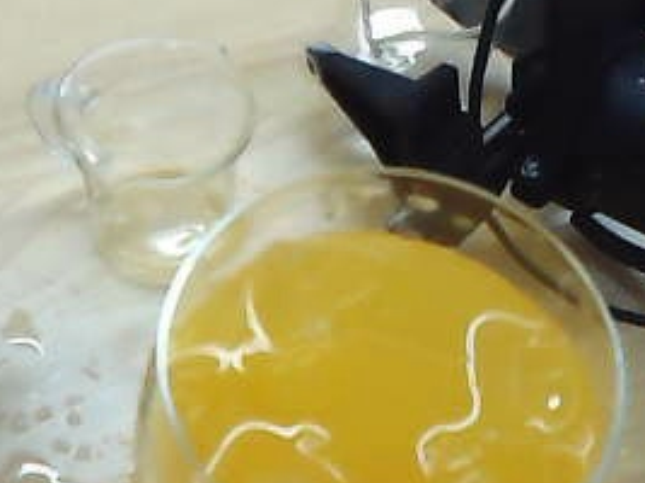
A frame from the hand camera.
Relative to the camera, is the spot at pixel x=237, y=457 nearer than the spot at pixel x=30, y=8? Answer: Yes
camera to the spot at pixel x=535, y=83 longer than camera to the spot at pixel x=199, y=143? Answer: No
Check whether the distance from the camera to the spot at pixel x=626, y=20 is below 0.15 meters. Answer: No
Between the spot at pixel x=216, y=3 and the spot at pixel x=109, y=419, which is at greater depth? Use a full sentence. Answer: Depth comparison of the spot at pixel x=216, y=3 and the spot at pixel x=109, y=419: the farther is the spot at pixel x=216, y=3.
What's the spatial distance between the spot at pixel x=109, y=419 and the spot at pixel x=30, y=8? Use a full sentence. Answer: The spot at pixel x=30, y=8 lies at a distance from the spot at pixel x=109, y=419 of about 0.185 meters.
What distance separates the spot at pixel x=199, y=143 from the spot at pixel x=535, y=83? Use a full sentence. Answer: distance from the spot at pixel x=199, y=143 to the spot at pixel x=535, y=83 is roughly 0.138 meters
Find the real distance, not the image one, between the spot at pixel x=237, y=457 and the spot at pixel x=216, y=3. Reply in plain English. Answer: Straight-line distance, the spot at pixel x=237, y=457 to the spot at pixel x=216, y=3: 0.340 meters.
